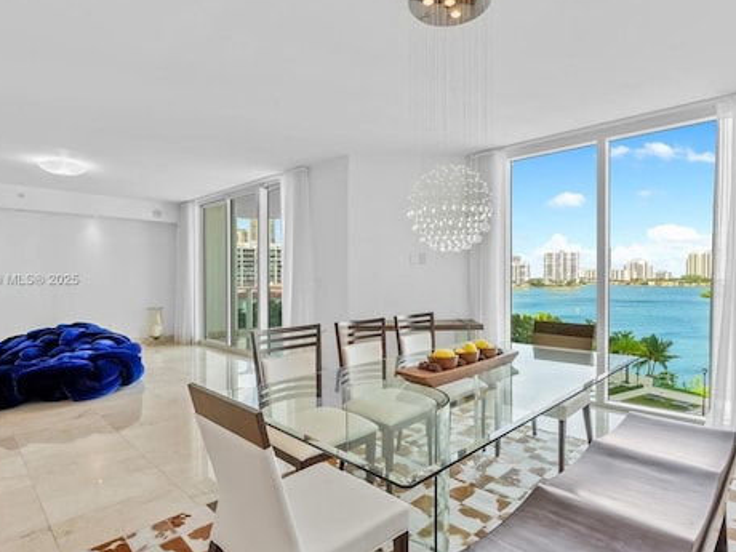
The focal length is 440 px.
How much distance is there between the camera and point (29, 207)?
6.80 metres

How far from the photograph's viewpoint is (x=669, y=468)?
5.76 ft

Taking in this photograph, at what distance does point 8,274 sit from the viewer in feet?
22.4

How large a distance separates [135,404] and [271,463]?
385 centimetres

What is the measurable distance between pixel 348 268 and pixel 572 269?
2.29 metres

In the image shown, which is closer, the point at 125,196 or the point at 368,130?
the point at 368,130

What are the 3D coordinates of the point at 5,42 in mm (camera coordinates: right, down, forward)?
(-2032, -1312, 2601)

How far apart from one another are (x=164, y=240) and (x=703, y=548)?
8.70 metres

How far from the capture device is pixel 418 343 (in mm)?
3630

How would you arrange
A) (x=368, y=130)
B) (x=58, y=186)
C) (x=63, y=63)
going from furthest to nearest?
(x=58, y=186) > (x=368, y=130) > (x=63, y=63)

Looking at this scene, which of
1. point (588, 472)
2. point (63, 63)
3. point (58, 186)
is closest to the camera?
point (588, 472)

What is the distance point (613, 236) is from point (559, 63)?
1.87m

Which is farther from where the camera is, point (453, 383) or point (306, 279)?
point (306, 279)

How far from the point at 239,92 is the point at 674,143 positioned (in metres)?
3.61

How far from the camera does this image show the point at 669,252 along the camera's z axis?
3.73 m

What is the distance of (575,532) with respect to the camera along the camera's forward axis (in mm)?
1376

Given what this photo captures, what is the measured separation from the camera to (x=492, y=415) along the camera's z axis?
78.3 inches

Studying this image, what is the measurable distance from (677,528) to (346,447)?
117 cm

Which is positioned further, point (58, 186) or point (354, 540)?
point (58, 186)

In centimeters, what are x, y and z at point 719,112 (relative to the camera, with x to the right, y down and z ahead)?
(262, -122, 322)

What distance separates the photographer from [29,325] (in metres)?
7.04

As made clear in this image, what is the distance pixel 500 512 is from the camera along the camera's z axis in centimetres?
223

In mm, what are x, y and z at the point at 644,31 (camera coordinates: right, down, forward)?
(1502, -1329, 2369)
